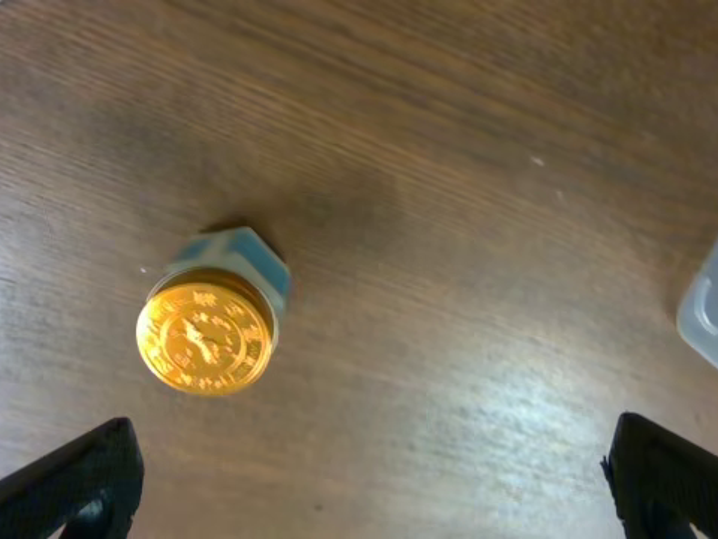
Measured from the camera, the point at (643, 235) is 20 cm away.
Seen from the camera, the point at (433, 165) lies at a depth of 18 cm.
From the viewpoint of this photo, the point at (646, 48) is 17 cm away.
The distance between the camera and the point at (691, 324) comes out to 21 cm.
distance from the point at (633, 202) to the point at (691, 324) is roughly 7 cm
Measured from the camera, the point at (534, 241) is 19 cm away.
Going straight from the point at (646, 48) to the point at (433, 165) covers 9 cm.
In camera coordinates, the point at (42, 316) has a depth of 19 cm.
